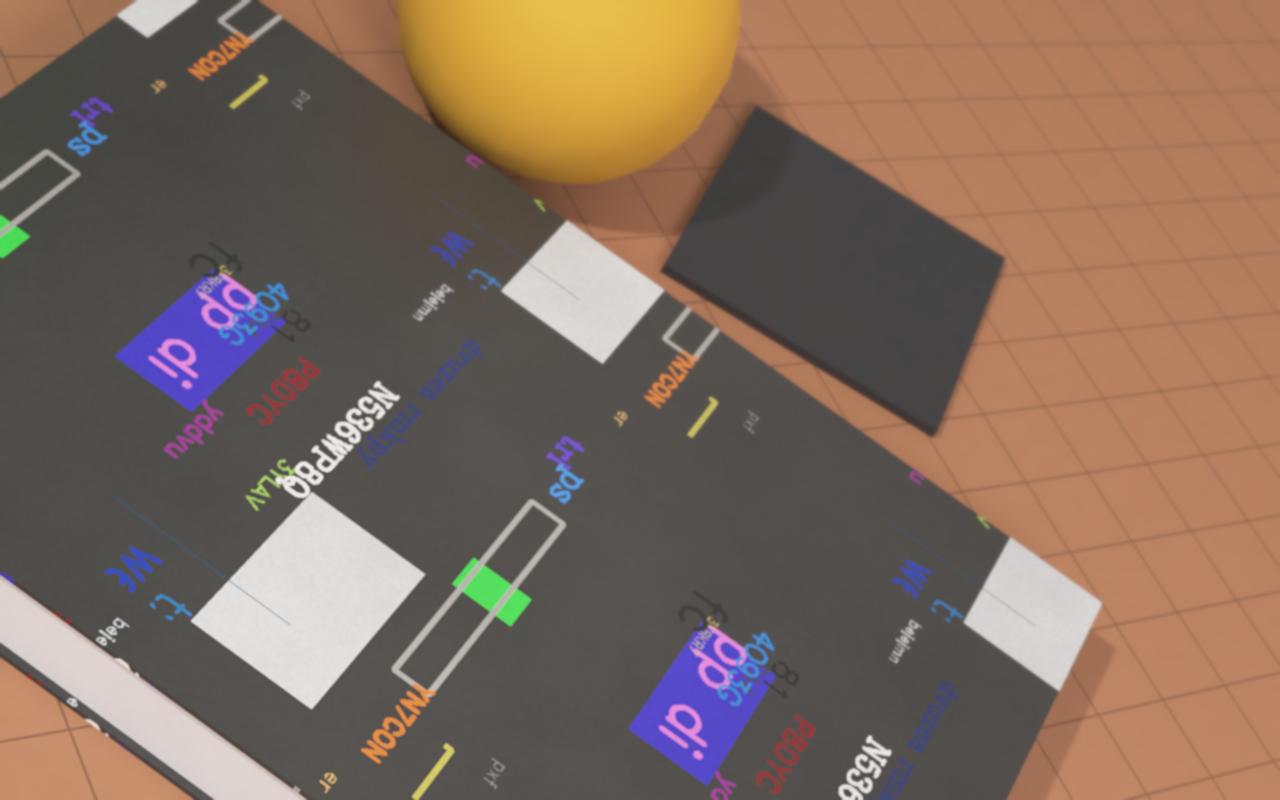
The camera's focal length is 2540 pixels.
the tile seen at (838,269) z distance from camera:
51.4 centimetres
point (1115,670) distance to camera:
47.5 centimetres
which farther point (170,489) vs point (1076,679):
point (1076,679)
point (525,23) depth estimate:
45.2 centimetres
measured depth of point (386,763):
36.9 centimetres
